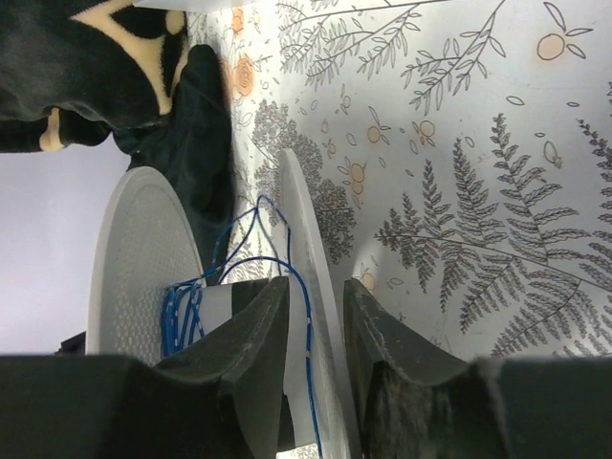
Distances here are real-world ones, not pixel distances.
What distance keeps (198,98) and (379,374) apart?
309 millimetres

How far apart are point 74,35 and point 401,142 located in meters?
0.298

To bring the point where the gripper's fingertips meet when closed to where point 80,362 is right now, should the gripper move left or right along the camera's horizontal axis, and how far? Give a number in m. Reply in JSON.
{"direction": "left", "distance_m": 0.022}

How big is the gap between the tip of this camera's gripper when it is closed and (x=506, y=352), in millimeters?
84

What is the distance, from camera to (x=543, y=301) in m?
0.147

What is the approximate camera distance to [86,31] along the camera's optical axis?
0.338m

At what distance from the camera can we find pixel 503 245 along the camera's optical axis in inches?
6.15

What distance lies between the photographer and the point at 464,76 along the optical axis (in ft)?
0.516

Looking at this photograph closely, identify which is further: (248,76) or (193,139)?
(193,139)

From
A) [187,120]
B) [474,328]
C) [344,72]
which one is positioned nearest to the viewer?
[474,328]

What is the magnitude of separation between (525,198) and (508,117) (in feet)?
0.098

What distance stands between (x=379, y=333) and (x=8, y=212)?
783 millimetres

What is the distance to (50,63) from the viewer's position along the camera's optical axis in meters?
0.351

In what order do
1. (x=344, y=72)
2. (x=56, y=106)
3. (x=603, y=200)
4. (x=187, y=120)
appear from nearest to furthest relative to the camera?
(x=603, y=200), (x=344, y=72), (x=187, y=120), (x=56, y=106)

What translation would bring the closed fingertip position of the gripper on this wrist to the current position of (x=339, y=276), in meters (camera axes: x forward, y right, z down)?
(0.103, 0.017, 0.009)

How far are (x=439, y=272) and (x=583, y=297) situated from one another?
2.40 inches

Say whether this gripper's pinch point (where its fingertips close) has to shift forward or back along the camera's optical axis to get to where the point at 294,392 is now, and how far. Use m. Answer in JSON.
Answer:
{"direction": "forward", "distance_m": 0.025}

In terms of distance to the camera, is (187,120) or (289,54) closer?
(289,54)

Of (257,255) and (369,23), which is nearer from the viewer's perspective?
(369,23)

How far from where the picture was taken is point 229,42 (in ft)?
1.049

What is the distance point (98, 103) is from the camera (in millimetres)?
384

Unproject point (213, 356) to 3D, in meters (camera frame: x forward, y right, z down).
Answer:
(0.077, -0.017, 0.024)

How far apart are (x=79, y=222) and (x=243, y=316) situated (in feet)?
2.503

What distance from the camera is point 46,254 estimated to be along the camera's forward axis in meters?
0.751

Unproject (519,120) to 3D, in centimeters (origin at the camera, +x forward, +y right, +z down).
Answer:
(14.2, 7.5, -3.8)

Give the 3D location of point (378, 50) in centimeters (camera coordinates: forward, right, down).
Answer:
(19.2, 3.4, -8.4)

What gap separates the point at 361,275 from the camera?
0.768ft
